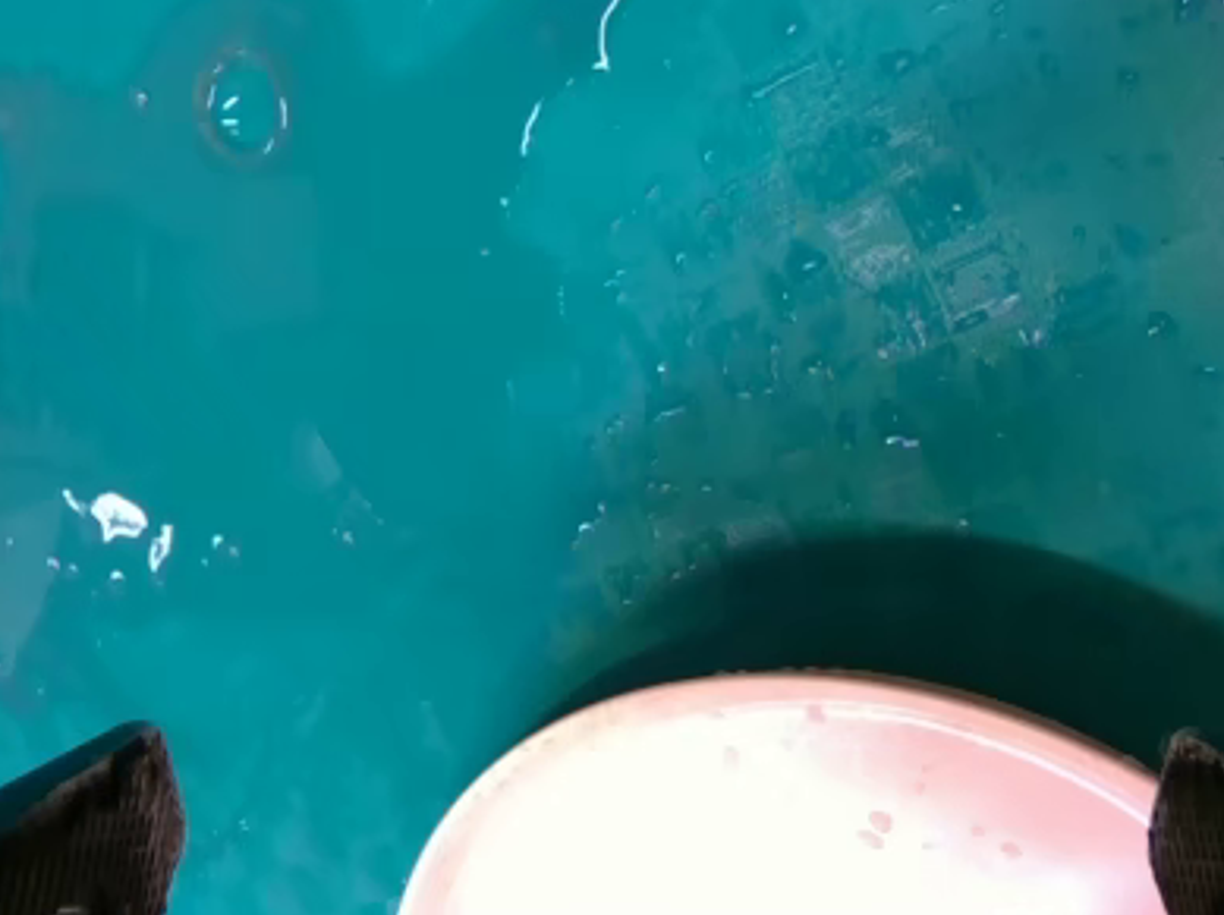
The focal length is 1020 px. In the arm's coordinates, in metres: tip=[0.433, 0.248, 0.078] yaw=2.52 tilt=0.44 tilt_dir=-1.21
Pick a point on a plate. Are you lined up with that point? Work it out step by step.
Plate: pixel (829, 822)
Spot straight below the gripper: (839, 535)
Error right in the picture ≈ 0.001 m
Error up in the picture ≈ -0.048 m
Picture right, in the arm's axes = (cos(yaw), sin(yaw)) = (cos(2.52), sin(2.52)) = (-0.813, 0.582)
Picture up, in the arm's axes = (-sin(yaw), cos(yaw)) = (-0.582, -0.813)
Move = error right × picture right + error up × picture up = 0.001 × (-0.813, 0.582) + (-0.048) × (-0.582, -0.813) = (0.027, 0.040) m
Goal = tip + move = (0.433, 0.248) + (0.027, 0.040) = (0.460, 0.288) m
Distance to move = √(0.027² + 0.040²) = 0.048 m
Lined up (within 0.02 m)? 0.048 ≥ 0.02, so no
